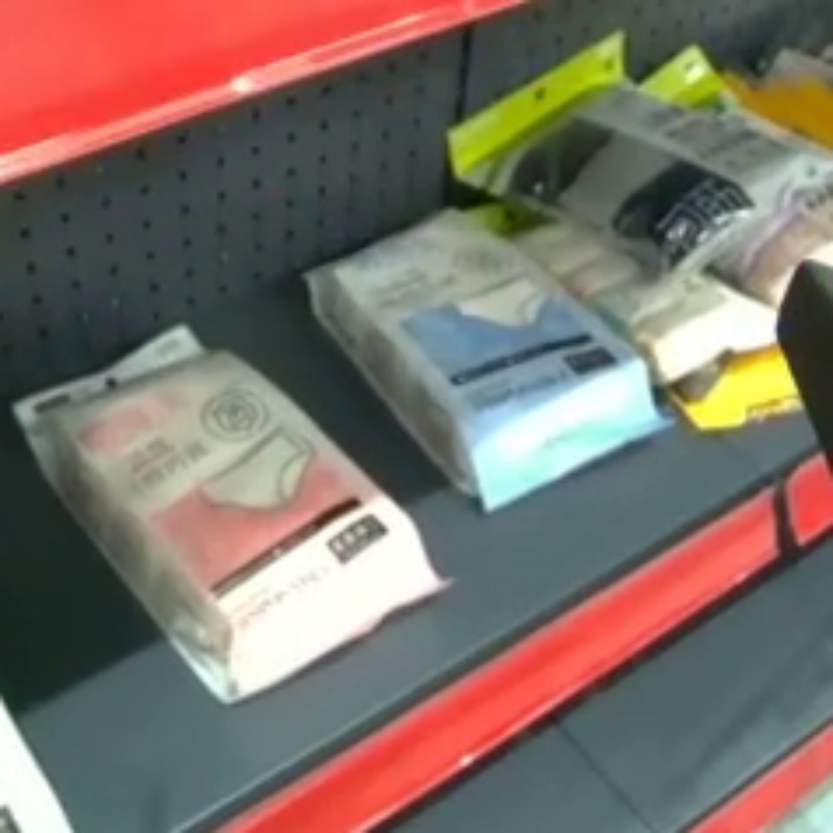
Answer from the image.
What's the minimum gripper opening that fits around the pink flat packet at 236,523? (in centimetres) 12.7 centimetres
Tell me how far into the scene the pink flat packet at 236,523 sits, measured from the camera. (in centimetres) About 58.1 centimetres from the camera.
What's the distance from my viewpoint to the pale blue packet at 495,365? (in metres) It's roughly 0.647 metres from the lens.
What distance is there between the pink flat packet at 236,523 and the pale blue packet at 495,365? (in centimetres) Looks like 17.6 centimetres.
